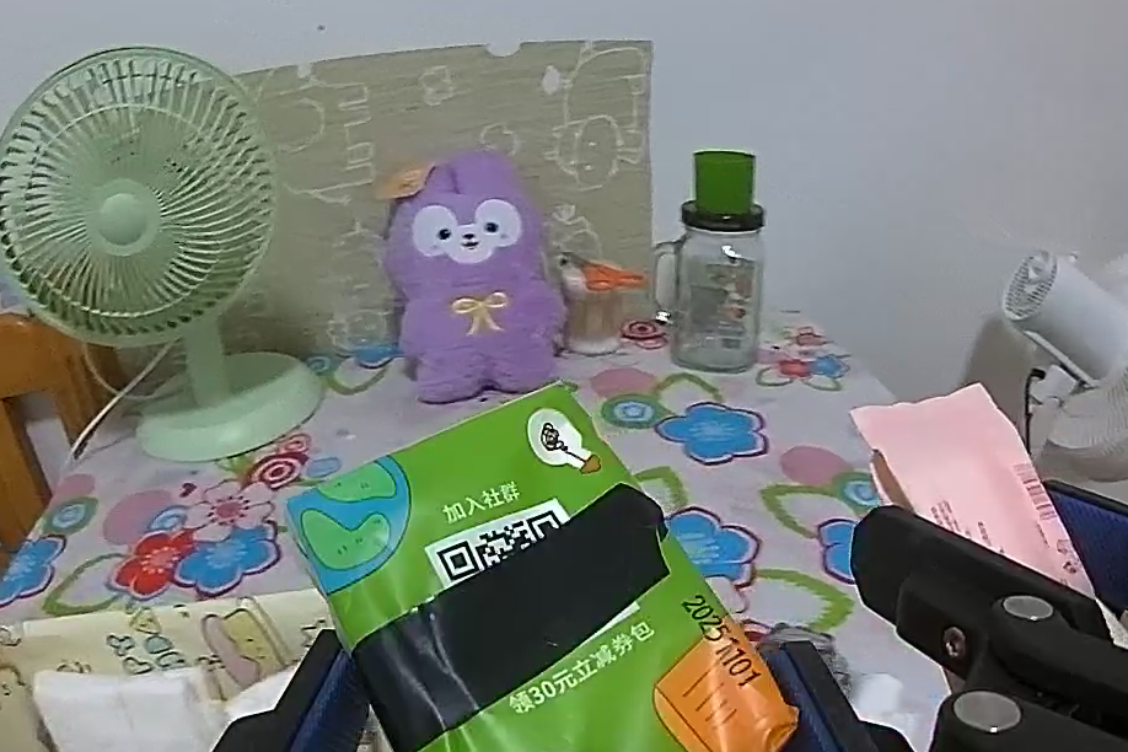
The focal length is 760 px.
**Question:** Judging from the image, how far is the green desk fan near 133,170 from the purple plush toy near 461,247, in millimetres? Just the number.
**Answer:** 275

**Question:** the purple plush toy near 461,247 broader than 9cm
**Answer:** Yes

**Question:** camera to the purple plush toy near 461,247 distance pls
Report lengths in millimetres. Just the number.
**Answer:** 602

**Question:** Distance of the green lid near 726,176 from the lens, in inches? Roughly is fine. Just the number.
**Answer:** 23

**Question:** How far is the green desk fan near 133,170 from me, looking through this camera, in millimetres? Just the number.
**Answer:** 406

